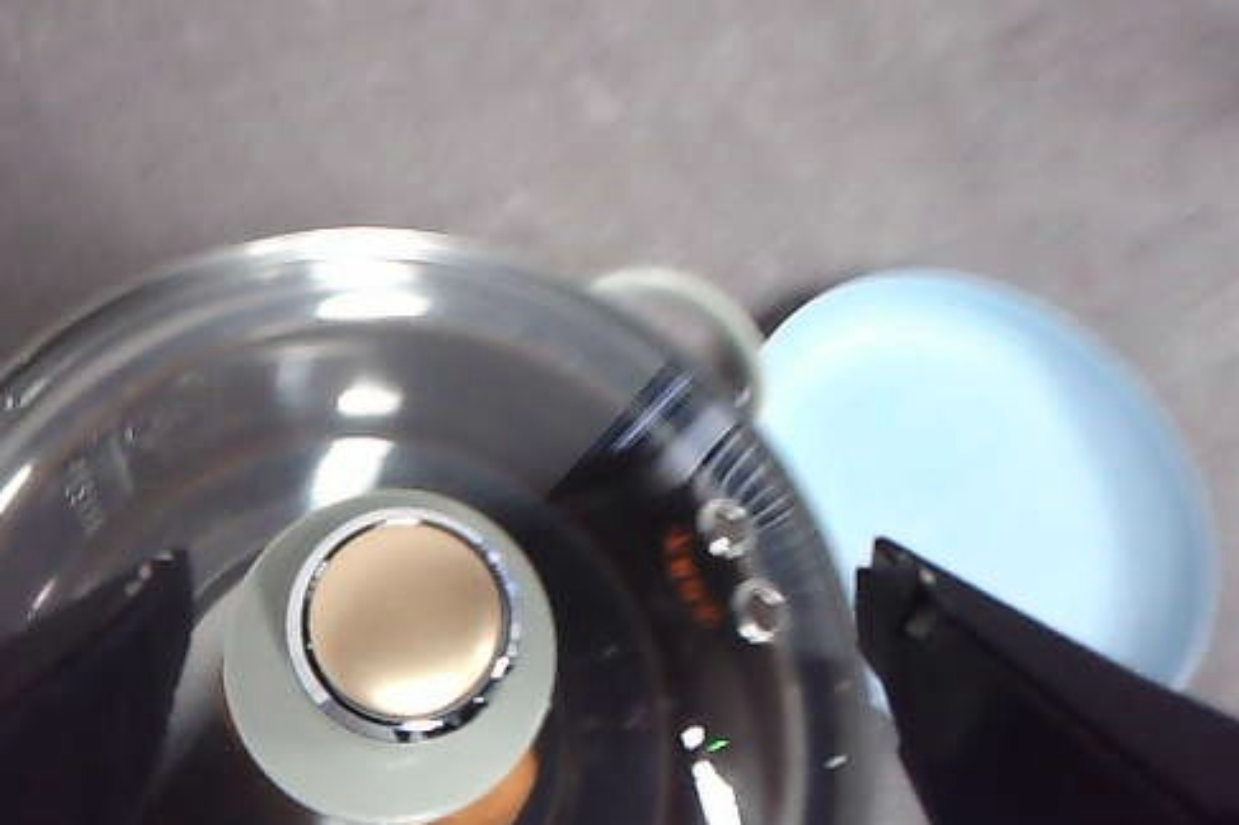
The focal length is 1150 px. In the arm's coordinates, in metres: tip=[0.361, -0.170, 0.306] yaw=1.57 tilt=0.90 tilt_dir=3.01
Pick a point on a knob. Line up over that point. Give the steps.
Knob: pixel (410, 627)
Spot straight below the gripper: (439, 763)
Gap right in the picture: about -0.007 m
Gap up in the picture: about 0.024 m
Picture right, in the arm's axes = (cos(yaw), sin(yaw)) = (cos(1.57), sin(1.57)) = (0.001, 1.000)
Picture up, in the arm's axes = (-sin(yaw), cos(yaw)) = (-1.000, 0.001)
Move = gap right * picture right + gap up * picture up = -0.007 * (0.001, 1.000) + 0.024 * (-1.000, 0.001) = (-0.024, -0.007) m
Target = tip + move = (0.361, -0.170) + (-0.024, -0.007) = (0.337, -0.177) m
Length of the move = sqrt((-0.024)^2 + (-0.007)^2) = 0.025 m
Already lined up (within 0.02 m)? 0.025 >= 0.02, so no
